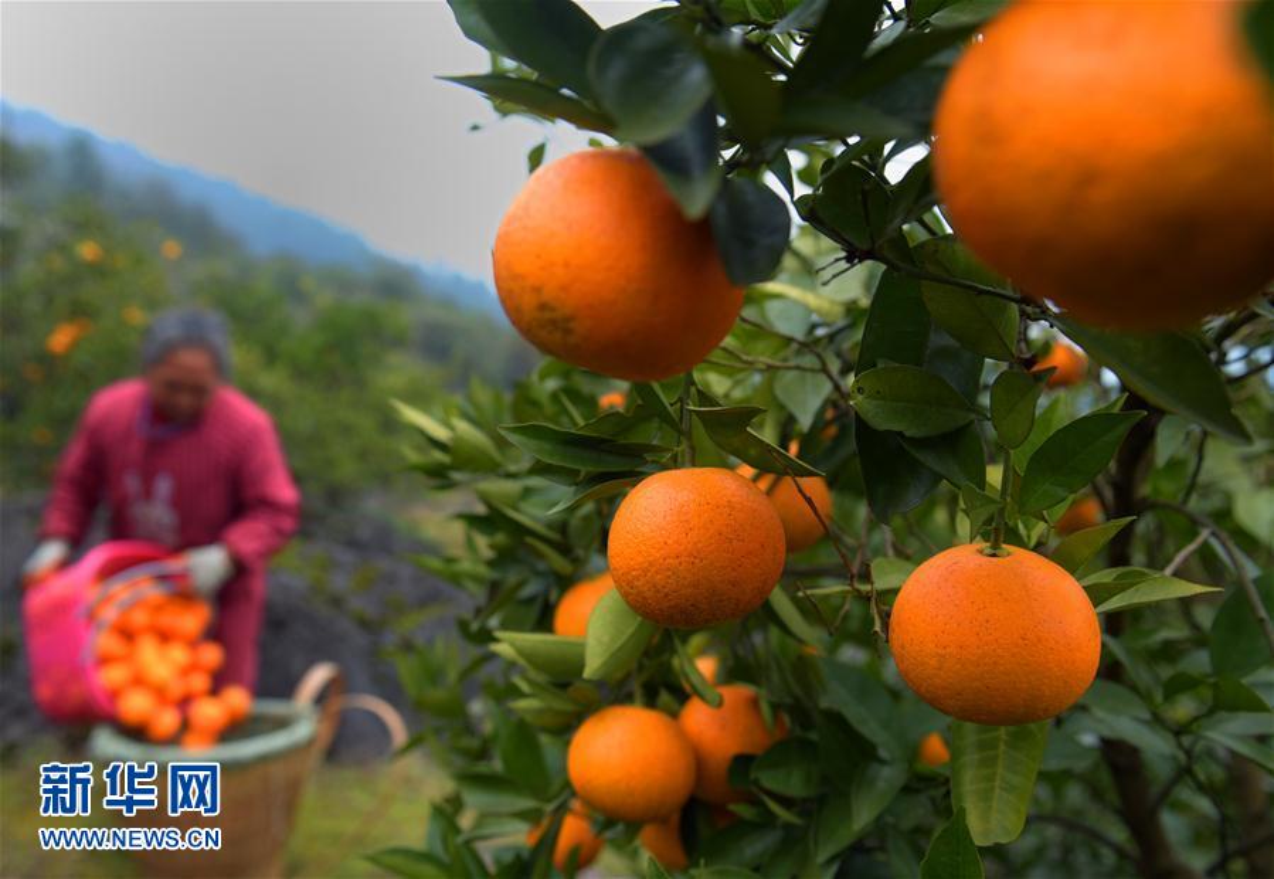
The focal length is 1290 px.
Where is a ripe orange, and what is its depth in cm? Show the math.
Pixel: (612, 268)
Edge pixels: (519, 194), (709, 350)
Apparent size = sqrt((709 - 519)^2 + (350 - 194)^2) = 246 px
Actual size: about 7.6 cm
Distance from the camera = focal length * actual size / apparent size = 1290 * 7.6 / 246 = 39.9 cm
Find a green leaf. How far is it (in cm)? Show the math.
Pixel: (1165, 374)
Edge pixels: (1060, 318), (1250, 435)
Apparent size = sqrt((1250 - 1060)^2 + (435 - 318)^2) = 223 px
Actual size: about 7.0 cm
Distance from the camera = focal length * actual size / apparent size = 1290 * 7.0 / 223 = 40.5 cm
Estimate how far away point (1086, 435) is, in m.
0.444
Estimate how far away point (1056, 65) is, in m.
0.372
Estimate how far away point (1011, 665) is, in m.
0.420
